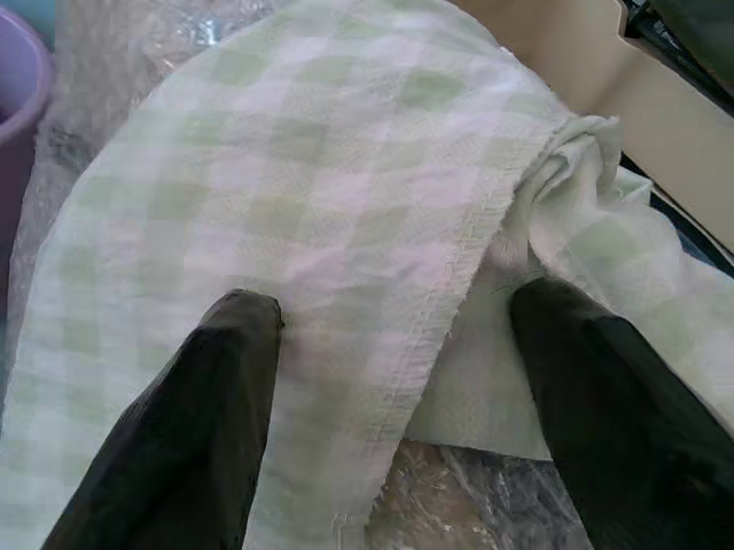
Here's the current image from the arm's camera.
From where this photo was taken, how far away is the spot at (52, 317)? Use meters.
0.125 m.

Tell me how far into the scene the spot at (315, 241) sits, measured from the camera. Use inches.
4.1 in.

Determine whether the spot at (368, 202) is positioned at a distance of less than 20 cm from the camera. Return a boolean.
True

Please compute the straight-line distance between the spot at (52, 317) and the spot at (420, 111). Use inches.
4.4 in.

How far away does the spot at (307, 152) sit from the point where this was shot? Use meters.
0.112 m.

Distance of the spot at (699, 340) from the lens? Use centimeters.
9.7 cm.

